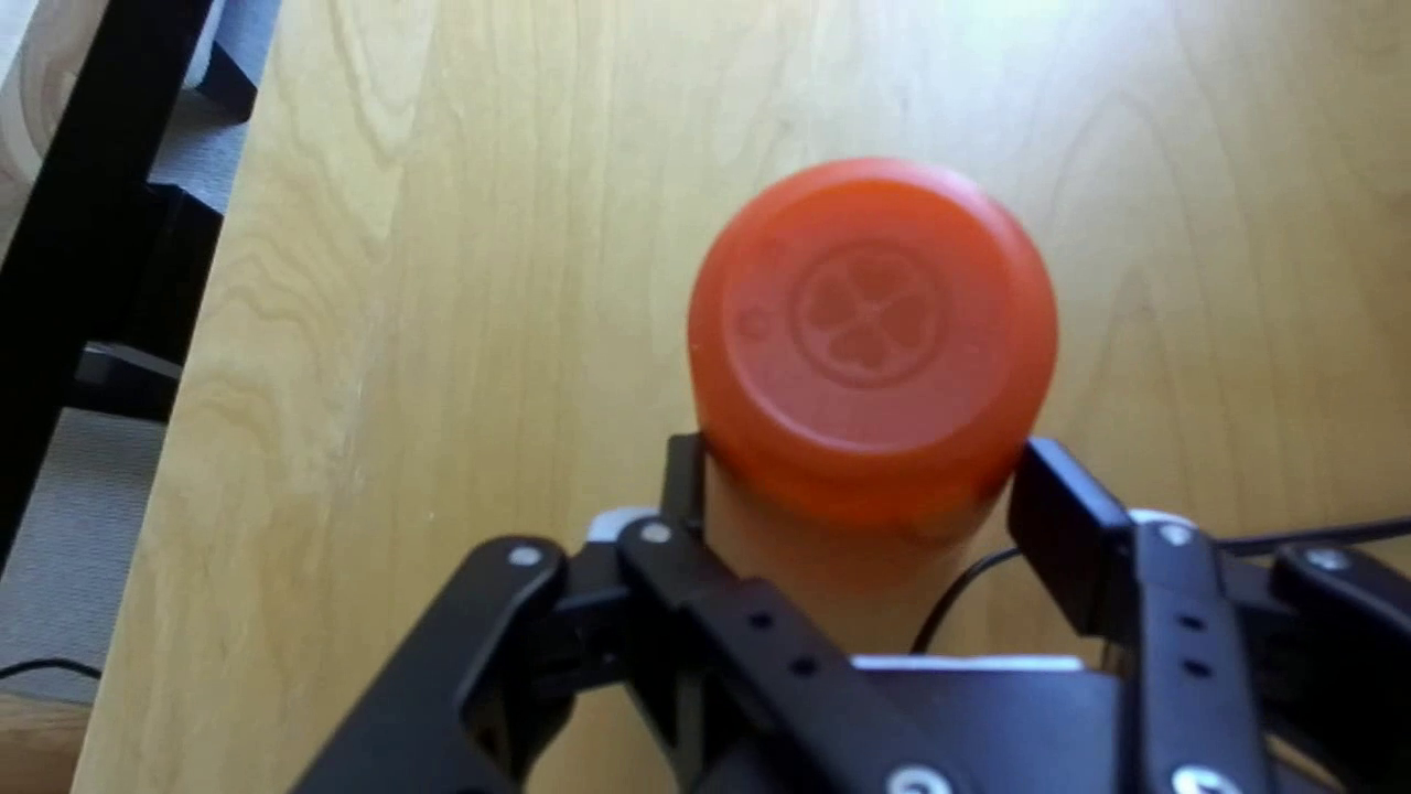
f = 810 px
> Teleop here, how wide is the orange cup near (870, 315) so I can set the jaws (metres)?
It's about 0.064m across.
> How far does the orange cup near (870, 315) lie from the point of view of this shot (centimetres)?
I'd estimate 13.9cm.
